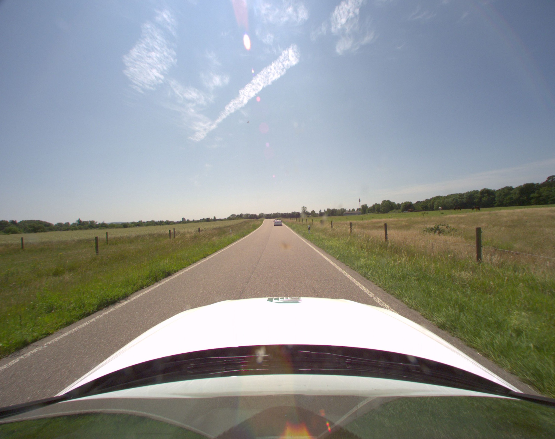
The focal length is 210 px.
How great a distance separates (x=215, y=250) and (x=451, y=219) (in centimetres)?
3309

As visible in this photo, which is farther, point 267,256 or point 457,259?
point 267,256

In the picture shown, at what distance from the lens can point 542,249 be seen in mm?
9007

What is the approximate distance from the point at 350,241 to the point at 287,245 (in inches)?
145

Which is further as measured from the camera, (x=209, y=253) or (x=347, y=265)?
(x=209, y=253)

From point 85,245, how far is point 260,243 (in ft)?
71.0

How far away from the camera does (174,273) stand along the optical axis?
7.03 meters

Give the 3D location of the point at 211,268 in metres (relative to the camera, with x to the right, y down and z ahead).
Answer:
(-2.44, 1.74, 7.27)

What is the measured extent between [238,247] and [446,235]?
12.3 meters

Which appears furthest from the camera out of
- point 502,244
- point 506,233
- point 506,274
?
point 506,233

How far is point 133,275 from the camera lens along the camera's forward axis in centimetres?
663

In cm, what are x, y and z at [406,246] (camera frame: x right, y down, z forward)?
(572, 125, 947)

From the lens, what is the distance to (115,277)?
22.4 ft

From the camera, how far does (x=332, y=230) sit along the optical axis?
735 inches

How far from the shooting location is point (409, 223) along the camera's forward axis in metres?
27.7

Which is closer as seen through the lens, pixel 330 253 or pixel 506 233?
pixel 330 253

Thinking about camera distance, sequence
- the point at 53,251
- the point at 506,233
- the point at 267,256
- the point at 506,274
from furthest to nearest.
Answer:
the point at 53,251 → the point at 506,233 → the point at 267,256 → the point at 506,274

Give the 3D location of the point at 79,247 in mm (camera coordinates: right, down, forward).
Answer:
(-21775, 3085, 22430)

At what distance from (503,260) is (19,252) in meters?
36.2

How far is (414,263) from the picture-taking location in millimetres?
6618

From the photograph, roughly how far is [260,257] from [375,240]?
7399mm

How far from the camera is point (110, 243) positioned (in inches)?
927

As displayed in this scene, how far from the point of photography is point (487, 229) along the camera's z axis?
50.7ft
